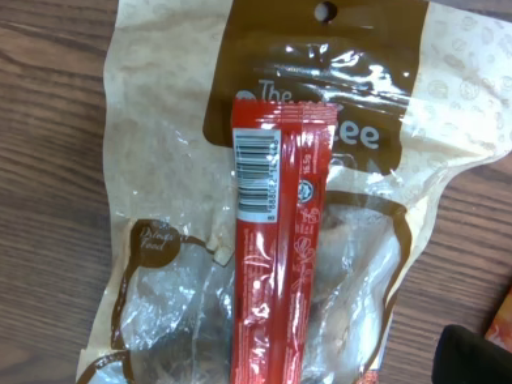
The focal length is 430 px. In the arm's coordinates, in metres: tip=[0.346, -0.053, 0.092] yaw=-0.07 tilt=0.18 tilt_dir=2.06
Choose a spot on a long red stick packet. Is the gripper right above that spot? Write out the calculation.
Long red stick packet: pixel (273, 264)
Where the gripper would land: (218, 232)
Error right in the picture ≈ 0.021 m
Error up in the picture ≈ -0.009 m
Picture right, in the arm's axes = (cos(yaw), sin(yaw)) = (cos(-0.07), sin(-0.07)) = (0.998, -0.070)
Picture up, in the arm's axes = (-sin(yaw), cos(yaw)) = (0.070, 0.998)
Move = error right × picture right + error up × picture up = 0.021 × (0.998, -0.070) + (-0.009) × (0.070, 0.998) = (0.020, -0.010) m
Target = tip + move = (0.346, -0.053) + (0.020, -0.010) = (0.366, -0.063) m
Length of the move = √(0.020² + (-0.010)²) = 0.022 m
Lined up (within 0.02 m)? 0.022 ≥ 0.02, so no
